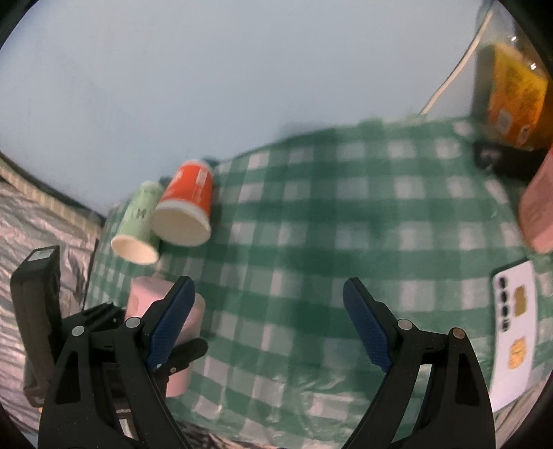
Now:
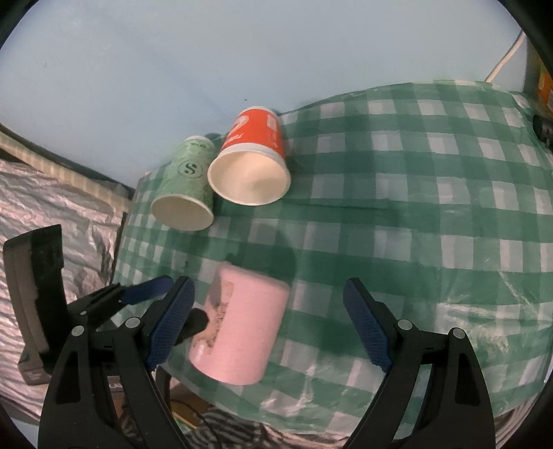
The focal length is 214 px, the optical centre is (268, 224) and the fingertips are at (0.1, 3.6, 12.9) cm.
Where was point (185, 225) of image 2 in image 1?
[140, 258]
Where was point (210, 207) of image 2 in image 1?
[156, 246]
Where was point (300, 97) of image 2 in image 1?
[237, 146]
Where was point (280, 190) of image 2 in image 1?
[204, 237]
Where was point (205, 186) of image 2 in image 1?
[150, 229]
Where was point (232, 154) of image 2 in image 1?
[165, 209]
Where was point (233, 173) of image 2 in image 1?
[168, 223]
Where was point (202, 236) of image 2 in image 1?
[151, 268]
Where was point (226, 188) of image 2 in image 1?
[165, 233]
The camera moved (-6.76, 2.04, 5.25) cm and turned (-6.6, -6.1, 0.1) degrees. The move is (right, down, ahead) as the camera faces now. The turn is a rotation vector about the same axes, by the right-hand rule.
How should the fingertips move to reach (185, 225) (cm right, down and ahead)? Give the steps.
In image 1: (140, 258)
Lens distortion: too large to triangulate
Depth ≈ 29.9 cm
Right of the camera ≈ -12.3 cm
Down from the camera ≈ 0.2 cm
From the fingertips = (right, down, depth) - fingertips = (-12.3, 0.2, 29.9) - (0.1, 3.6, 12.9) = (-12.4, -3.4, 17.0) cm
If I closed now, would that point be between the fingertips? no
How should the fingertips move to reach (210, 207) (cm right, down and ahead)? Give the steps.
In image 1: (156, 246)
Lens distortion: too large to triangulate
Depth ≈ 26.4 cm
Right of the camera ≈ -7.4 cm
Down from the camera ≈ -2.2 cm
From the fingertips = (right, down, depth) - fingertips = (-7.4, -2.2, 26.4) - (0.1, 3.6, 12.9) = (-7.5, -5.8, 13.5) cm
If I closed now, would that point be between the fingertips? no
